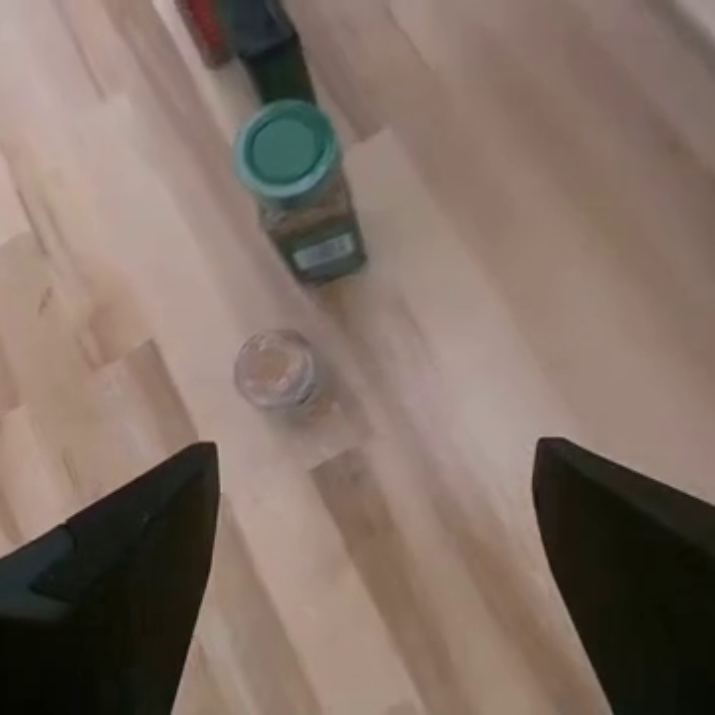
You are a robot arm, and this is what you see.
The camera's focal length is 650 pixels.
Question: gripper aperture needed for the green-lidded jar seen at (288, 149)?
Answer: 3.5 centimetres

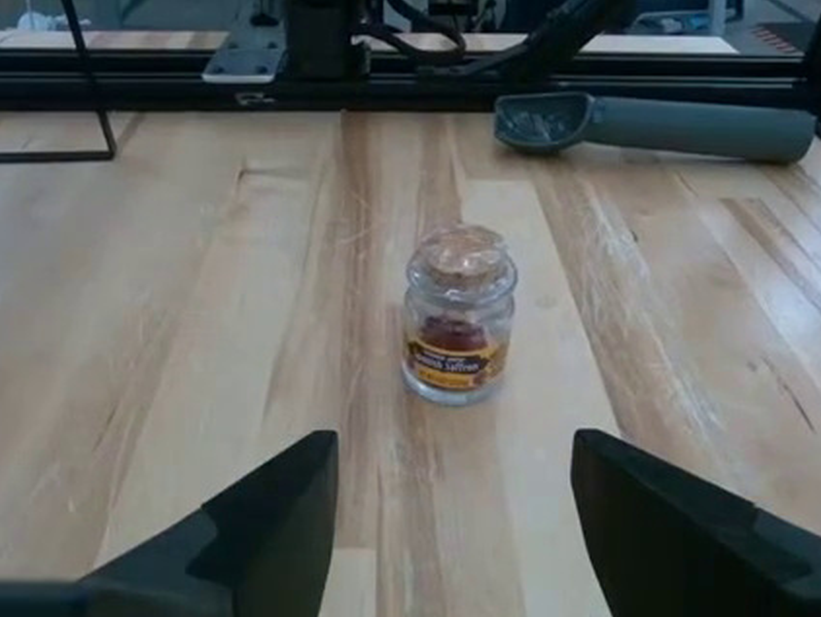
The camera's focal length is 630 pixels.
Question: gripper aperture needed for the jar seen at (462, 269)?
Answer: 3.8 centimetres

